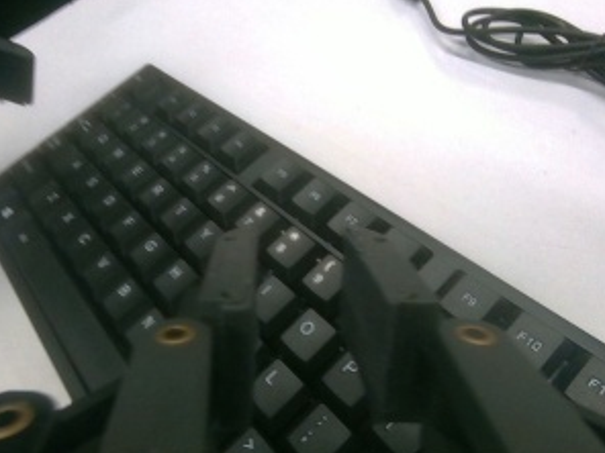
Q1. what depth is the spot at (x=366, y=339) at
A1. 8.8 cm

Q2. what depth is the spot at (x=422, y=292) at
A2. 8.0 cm

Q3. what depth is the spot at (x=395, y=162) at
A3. 20.7 cm

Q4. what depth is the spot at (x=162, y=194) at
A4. 18.9 cm

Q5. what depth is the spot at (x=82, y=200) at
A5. 19.8 cm

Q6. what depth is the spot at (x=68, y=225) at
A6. 19.0 cm

